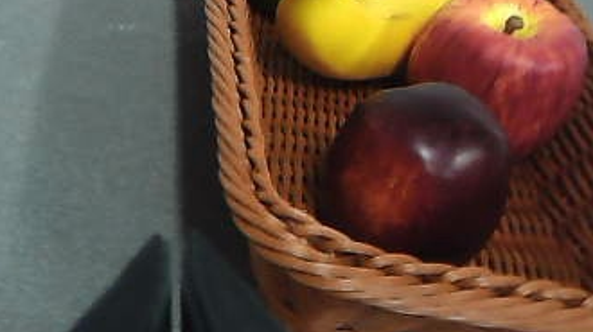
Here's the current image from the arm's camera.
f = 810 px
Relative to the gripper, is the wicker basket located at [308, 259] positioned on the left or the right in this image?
right

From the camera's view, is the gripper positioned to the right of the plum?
no

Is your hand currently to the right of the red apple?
no

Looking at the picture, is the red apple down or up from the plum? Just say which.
up

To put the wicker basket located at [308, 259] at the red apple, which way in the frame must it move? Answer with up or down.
up

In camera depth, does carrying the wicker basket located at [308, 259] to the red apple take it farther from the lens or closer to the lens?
farther

